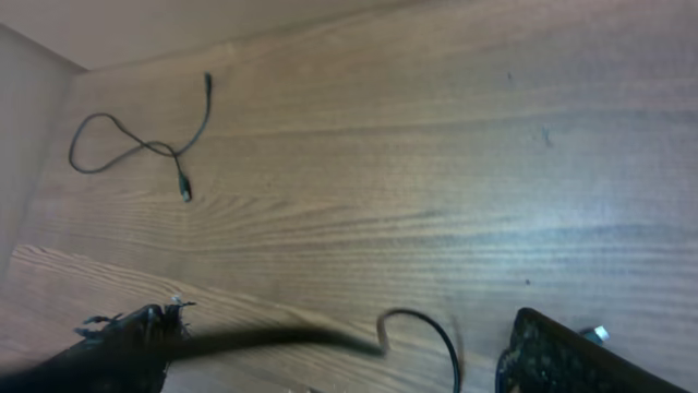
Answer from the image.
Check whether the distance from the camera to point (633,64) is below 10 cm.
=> No.
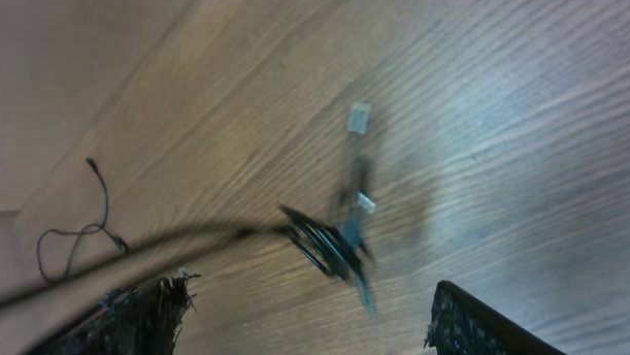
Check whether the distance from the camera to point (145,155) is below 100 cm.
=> Yes.
